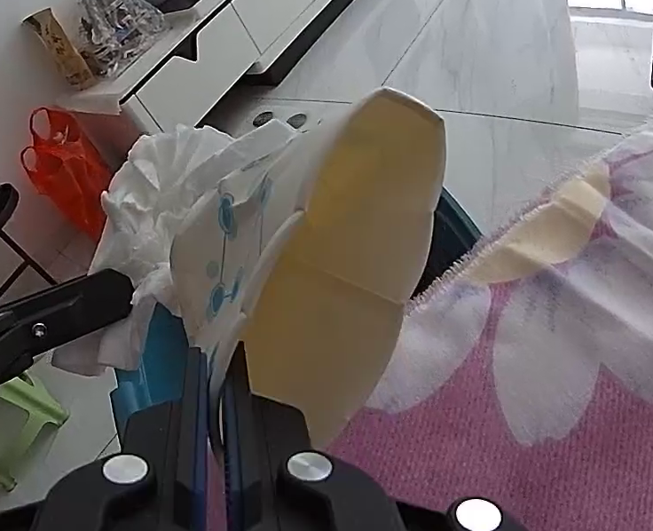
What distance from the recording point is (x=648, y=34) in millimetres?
1304

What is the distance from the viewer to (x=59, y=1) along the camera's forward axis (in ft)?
5.001

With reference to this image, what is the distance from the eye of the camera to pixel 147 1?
165.0 cm

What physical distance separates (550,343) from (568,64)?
147.2 centimetres

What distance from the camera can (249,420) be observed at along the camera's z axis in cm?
9.4

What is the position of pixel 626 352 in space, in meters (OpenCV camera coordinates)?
(0.087, 0.025, 0.138)

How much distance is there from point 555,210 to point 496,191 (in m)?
1.070

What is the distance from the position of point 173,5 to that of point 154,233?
1730 mm

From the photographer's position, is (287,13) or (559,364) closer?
(559,364)

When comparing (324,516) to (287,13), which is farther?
(287,13)

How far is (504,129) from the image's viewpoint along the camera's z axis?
130.0cm

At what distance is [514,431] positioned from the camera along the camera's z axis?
0.140 m

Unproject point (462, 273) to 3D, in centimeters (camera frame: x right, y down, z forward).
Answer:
(4.6, 0.3, 17.8)

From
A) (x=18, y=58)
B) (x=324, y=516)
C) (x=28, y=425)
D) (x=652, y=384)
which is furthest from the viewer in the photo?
(x=18, y=58)

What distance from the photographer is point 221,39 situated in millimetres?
1632

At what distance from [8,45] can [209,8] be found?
0.679 m

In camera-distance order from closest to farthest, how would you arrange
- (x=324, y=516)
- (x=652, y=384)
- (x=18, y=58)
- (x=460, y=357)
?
(x=324, y=516) < (x=652, y=384) < (x=460, y=357) < (x=18, y=58)

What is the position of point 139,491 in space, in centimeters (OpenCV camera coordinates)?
(-2.6, 3.4, 7.4)

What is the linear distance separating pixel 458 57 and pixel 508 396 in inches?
62.98

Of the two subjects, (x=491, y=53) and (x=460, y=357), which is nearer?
(x=460, y=357)

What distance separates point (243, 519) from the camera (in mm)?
72

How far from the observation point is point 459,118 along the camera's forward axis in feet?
4.546

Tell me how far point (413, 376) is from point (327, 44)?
6.336 ft
